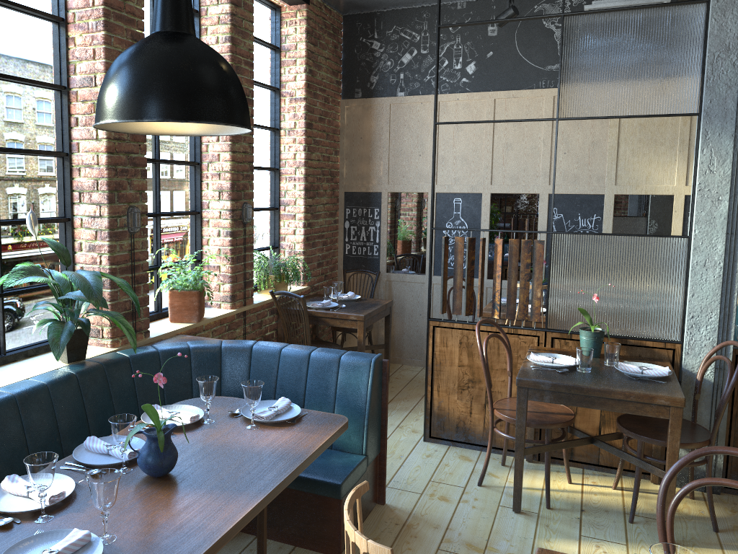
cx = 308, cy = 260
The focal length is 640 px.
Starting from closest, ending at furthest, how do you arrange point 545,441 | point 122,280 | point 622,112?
point 122,280, point 545,441, point 622,112

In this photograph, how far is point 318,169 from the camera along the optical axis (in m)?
5.72

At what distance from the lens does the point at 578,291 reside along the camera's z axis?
3.79 meters

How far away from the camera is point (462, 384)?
13.5 ft

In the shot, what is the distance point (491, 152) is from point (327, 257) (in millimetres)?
1756

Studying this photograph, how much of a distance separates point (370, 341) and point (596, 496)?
269 cm

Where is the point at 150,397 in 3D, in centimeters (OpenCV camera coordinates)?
(-81, 70, 326)

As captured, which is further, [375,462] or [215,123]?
[375,462]

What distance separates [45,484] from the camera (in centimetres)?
190

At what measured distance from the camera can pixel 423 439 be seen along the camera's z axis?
4.24 m

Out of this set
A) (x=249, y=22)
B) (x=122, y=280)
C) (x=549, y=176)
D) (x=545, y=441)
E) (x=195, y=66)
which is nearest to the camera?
(x=195, y=66)

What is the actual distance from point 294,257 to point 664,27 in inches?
126

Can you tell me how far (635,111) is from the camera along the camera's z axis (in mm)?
3572

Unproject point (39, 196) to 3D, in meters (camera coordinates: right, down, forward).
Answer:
(-1.37, -0.33, 3.23)

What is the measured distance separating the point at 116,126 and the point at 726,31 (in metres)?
3.13

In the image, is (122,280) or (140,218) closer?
(122,280)

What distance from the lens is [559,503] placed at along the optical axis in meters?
3.42

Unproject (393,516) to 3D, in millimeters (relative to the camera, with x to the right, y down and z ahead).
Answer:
(438, 1314, 3268)

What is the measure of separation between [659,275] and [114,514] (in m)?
3.14

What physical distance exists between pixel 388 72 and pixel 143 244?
333 centimetres

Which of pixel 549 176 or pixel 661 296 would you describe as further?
pixel 549 176

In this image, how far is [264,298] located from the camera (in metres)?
4.96

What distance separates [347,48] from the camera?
6.05 metres
